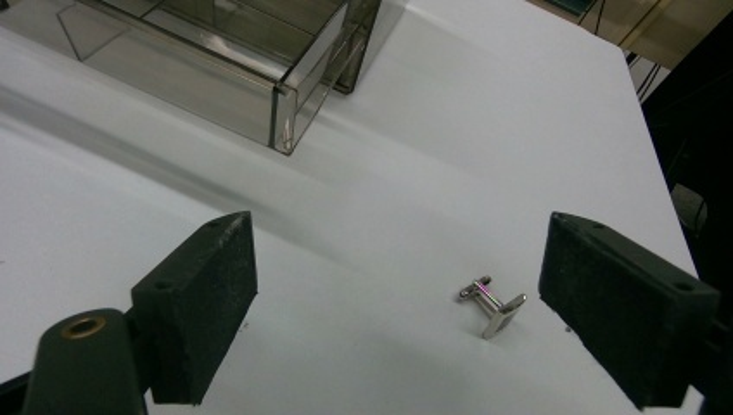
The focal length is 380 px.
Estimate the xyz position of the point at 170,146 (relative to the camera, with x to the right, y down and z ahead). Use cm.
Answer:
(-7.9, -2.5, 15.2)

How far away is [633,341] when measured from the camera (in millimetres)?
66

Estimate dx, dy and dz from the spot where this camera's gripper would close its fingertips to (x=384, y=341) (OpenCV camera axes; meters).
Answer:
(-0.002, 0.040, 0.016)

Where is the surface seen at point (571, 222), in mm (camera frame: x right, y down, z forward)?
(46, 3, 85)

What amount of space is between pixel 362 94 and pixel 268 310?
13.1 centimetres

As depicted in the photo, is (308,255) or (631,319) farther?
(308,255)

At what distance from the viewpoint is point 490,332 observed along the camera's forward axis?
13.8 cm

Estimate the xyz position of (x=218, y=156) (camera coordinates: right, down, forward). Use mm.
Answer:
(-61, -21, 155)

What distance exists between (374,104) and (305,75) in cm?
8.7

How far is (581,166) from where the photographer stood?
0.227m

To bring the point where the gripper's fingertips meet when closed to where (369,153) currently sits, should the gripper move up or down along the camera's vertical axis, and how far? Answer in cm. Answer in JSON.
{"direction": "up", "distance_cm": 3.3}

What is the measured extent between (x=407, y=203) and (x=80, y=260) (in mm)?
122

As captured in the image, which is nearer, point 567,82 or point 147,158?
point 147,158

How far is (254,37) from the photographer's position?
19.8cm

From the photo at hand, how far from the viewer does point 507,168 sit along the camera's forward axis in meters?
0.205

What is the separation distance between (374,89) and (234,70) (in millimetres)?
118

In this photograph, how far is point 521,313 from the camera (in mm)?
151

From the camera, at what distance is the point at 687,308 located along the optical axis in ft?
0.192

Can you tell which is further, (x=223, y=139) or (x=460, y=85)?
(x=460, y=85)

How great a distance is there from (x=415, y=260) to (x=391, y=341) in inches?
1.40

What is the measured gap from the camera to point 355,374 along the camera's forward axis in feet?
0.393

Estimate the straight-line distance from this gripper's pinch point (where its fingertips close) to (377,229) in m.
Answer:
0.044

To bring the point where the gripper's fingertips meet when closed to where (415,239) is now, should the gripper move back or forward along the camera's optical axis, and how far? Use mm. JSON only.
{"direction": "forward", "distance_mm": 46}

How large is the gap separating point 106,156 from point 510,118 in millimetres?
215

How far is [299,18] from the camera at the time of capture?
0.611 ft

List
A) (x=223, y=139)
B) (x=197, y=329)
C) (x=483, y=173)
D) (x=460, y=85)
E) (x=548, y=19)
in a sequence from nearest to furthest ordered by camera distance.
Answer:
(x=197, y=329)
(x=223, y=139)
(x=483, y=173)
(x=460, y=85)
(x=548, y=19)

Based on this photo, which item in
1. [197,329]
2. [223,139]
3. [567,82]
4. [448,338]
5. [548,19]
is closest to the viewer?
[197,329]
